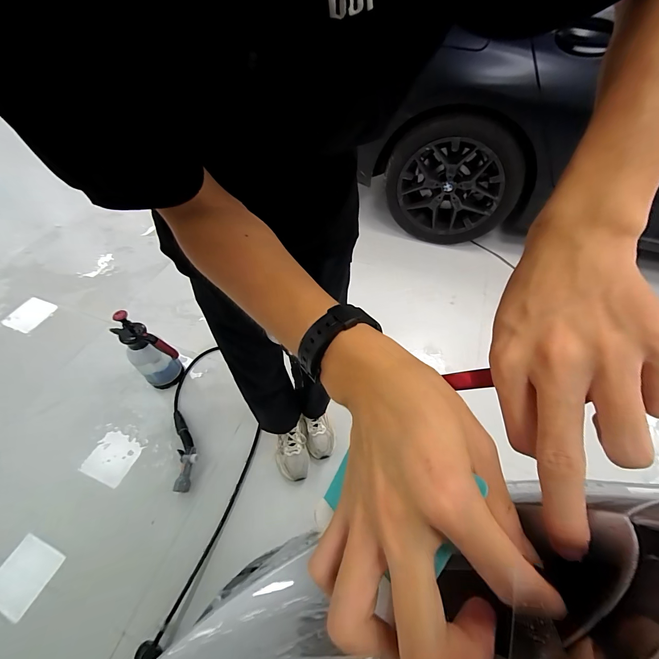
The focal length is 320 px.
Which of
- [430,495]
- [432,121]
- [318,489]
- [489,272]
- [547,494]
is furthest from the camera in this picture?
[489,272]

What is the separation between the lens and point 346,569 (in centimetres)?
14.1

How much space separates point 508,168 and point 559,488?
1.74 metres

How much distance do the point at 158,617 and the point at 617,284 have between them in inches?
48.73

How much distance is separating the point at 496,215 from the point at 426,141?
0.54m

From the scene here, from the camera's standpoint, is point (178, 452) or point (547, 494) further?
point (178, 452)

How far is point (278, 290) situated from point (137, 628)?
1147 millimetres

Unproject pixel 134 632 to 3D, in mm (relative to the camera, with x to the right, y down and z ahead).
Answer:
(-515, 800, 867)

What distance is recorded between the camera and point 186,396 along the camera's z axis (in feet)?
4.22

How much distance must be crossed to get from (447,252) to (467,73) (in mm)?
879

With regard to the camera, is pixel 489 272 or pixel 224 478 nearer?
pixel 224 478

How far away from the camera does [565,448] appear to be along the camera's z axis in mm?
142

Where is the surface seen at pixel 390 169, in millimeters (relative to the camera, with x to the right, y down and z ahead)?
(313, -826, 1632)

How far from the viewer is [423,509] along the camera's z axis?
0.13 m

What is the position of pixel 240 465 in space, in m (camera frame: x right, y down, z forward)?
(-0.317, 0.484, 1.157)

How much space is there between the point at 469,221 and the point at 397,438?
6.186 ft

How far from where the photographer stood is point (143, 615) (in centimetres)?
89.5

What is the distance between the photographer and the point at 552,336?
153mm

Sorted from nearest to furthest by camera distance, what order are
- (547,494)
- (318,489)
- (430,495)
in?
(430,495), (547,494), (318,489)

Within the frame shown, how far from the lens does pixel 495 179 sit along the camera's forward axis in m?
1.53

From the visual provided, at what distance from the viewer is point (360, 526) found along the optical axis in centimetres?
14.9

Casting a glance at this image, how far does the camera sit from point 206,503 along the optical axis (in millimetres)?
1078

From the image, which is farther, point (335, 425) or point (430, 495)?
point (335, 425)
